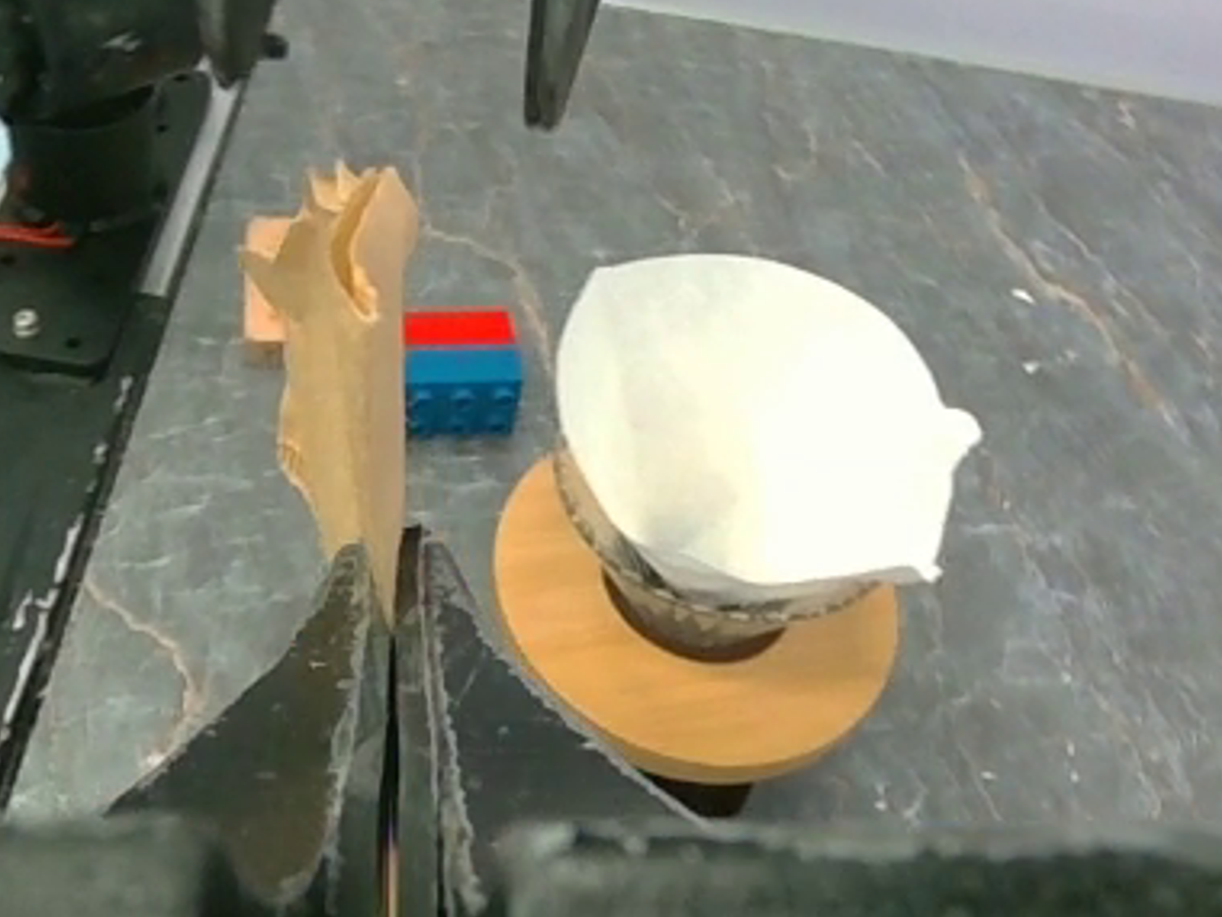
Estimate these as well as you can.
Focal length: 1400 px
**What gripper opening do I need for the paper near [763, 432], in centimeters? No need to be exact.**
Something like 10 centimeters.

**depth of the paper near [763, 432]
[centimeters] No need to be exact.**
The depth is 36 centimeters.

